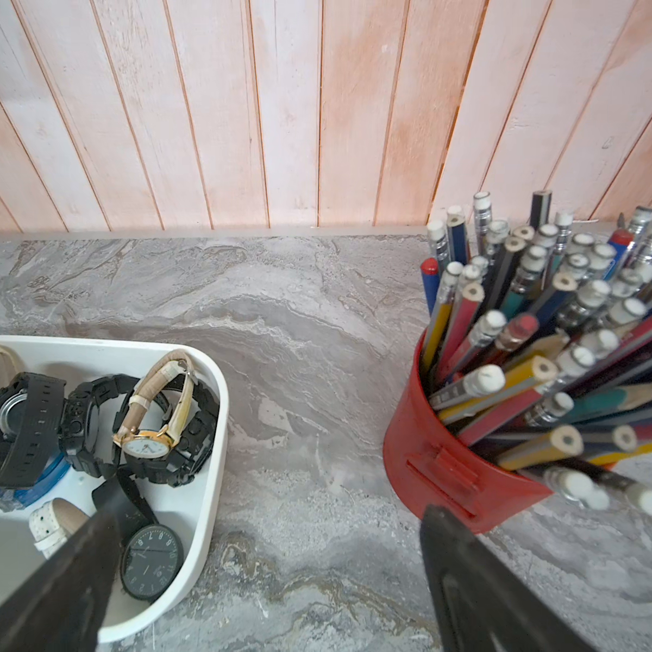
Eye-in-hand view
**Question:** Tell me whether the box at (x=208, y=507) is left or right of the red cup at (x=439, y=451) in the image.
**Answer:** Left

**Question:** Advancing 2in: do the gripper fingertips pass the red cup at (x=439, y=451)?
**Answer:** No

